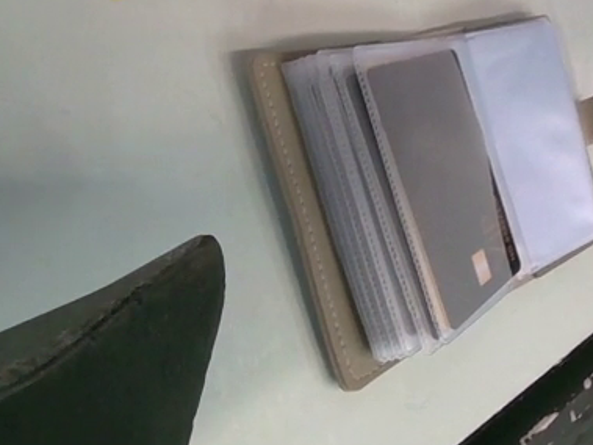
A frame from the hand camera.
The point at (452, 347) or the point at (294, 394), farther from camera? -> The point at (452, 347)
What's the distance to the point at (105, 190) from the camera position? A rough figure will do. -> 18 cm
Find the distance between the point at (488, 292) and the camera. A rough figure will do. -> 22 cm
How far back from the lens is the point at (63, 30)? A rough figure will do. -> 18 cm
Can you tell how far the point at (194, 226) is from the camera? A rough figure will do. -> 19 cm
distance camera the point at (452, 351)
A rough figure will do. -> 24 cm
